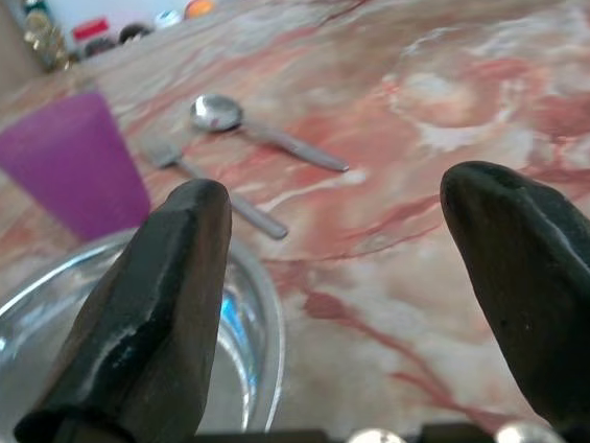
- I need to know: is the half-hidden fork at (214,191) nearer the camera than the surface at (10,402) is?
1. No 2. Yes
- 2. Yes
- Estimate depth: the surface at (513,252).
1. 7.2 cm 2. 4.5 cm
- 1. 7.2 cm
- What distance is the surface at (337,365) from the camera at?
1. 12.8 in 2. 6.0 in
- 2. 6.0 in
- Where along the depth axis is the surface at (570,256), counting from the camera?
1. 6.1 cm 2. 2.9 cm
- 1. 6.1 cm
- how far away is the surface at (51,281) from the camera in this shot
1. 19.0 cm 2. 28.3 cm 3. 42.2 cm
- 1. 19.0 cm
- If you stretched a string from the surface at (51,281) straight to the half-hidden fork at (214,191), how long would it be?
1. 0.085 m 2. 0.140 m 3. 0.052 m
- 2. 0.140 m
